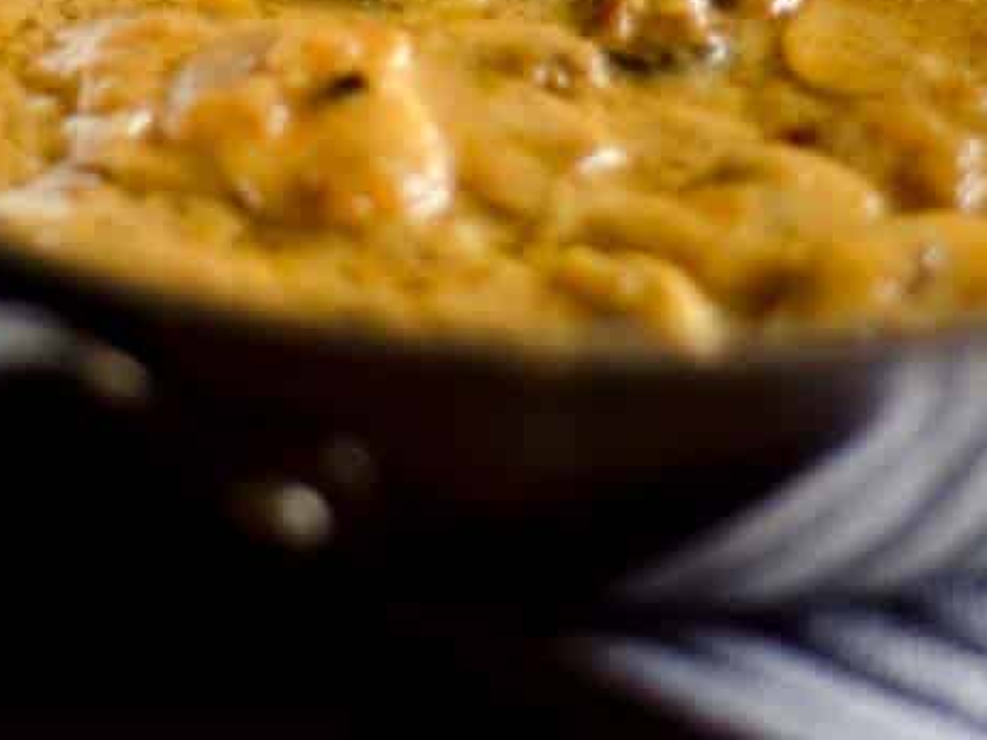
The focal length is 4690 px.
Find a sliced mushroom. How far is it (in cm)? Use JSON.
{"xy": [305, 125], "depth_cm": 54.1}
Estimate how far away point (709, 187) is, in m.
0.54
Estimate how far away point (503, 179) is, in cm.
54.0
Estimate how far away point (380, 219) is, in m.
0.53
